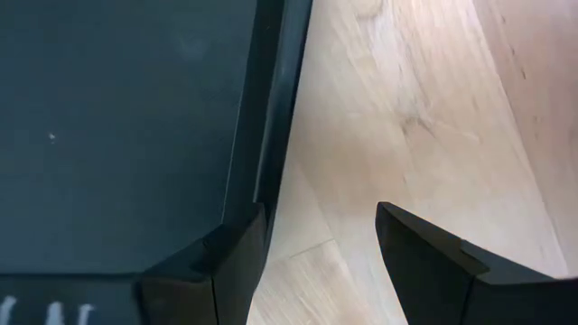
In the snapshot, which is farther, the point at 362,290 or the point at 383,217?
the point at 362,290

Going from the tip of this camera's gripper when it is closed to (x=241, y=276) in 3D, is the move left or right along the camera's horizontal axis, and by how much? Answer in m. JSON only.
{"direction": "left", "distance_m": 0.023}

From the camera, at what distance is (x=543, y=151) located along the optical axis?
11.3 cm

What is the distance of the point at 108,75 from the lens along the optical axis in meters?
0.112

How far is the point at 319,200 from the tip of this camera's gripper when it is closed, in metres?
0.010

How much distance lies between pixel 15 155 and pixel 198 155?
7.4 centimetres

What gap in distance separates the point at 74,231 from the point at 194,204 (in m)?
0.053

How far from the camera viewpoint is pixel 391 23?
107 mm

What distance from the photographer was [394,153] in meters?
0.114

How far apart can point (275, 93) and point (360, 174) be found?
4.6cm

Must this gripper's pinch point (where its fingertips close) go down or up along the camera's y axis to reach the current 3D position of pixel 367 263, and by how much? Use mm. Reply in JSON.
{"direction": "down", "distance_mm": 23}

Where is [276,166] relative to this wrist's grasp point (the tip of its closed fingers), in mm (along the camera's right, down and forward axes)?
(-16, -18, 7)

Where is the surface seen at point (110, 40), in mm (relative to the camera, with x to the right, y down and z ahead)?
(-69, -47, 110)

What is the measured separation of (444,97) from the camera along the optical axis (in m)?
0.111

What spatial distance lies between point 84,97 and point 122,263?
0.070 meters

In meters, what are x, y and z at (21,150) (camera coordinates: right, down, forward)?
(-0.109, -0.006, 0.116)

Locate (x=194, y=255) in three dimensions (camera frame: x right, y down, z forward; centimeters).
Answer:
(-2.2, 2.0, 6.5)

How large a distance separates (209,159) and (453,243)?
88 millimetres

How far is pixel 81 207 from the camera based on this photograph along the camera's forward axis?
120mm

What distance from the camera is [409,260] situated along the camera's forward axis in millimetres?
80

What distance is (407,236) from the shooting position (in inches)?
3.17

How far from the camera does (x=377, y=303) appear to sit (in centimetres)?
12.3
